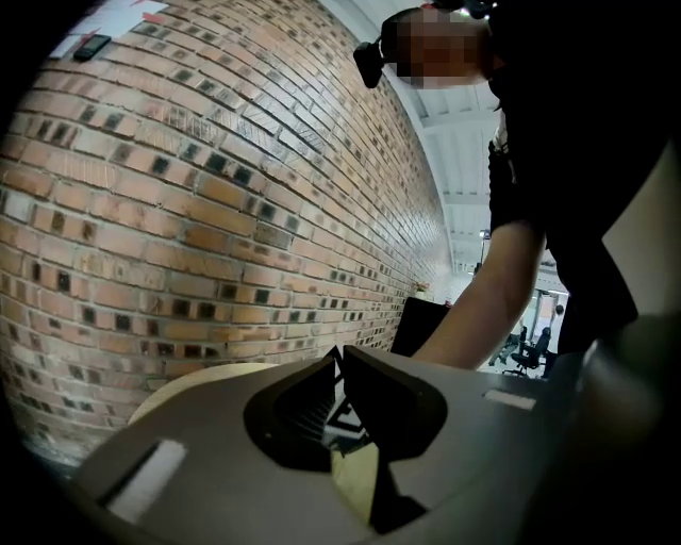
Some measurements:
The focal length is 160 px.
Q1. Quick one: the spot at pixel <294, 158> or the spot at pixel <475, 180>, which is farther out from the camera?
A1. The spot at pixel <475, 180>.

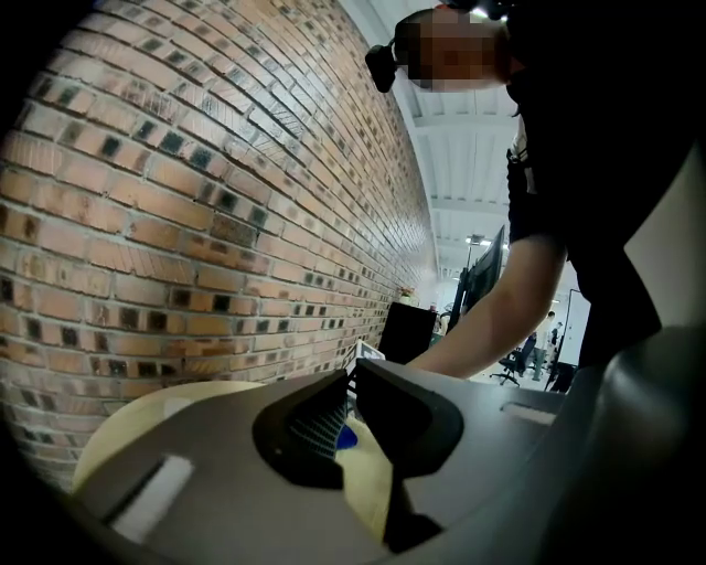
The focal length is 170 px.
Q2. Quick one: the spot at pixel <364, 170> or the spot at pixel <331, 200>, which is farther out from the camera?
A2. The spot at pixel <364, 170>.

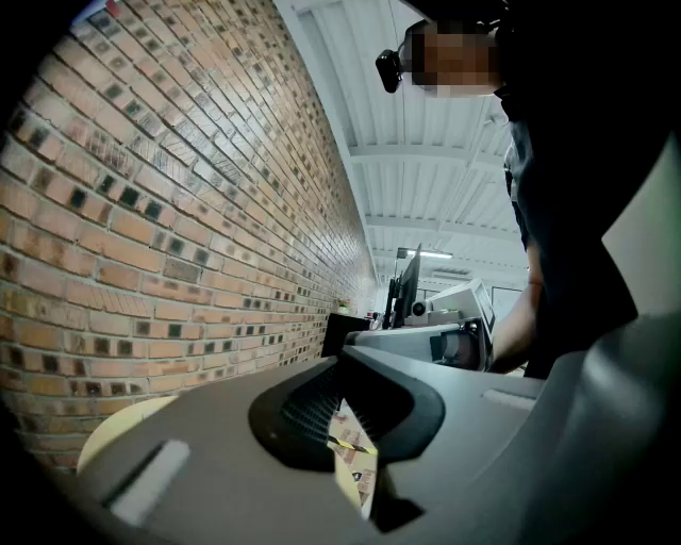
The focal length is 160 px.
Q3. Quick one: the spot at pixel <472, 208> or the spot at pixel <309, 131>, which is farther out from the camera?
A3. The spot at pixel <472, 208>.

